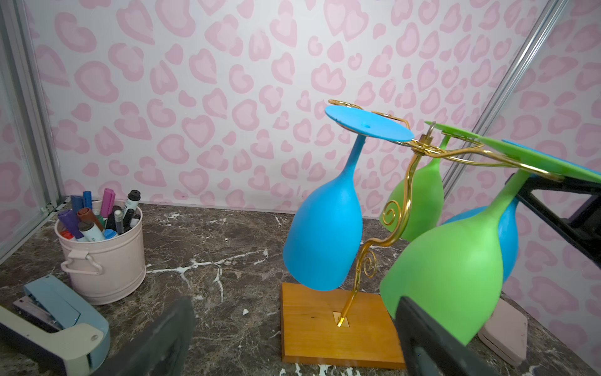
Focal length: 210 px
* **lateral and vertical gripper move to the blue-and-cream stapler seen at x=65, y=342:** 25.5 centimeters to the left, 16.6 centimeters down
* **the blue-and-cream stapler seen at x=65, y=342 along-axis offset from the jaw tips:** 8.1 centimeters
